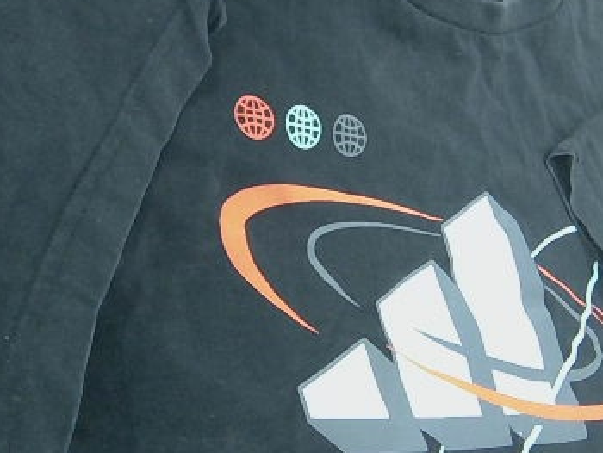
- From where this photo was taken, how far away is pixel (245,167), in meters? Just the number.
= 0.300
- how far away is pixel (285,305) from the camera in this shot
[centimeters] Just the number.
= 30.4
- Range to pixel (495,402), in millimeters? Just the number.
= 361
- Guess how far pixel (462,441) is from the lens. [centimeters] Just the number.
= 34.7
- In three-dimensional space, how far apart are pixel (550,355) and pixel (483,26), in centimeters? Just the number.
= 15.8
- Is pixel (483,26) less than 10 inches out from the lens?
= No
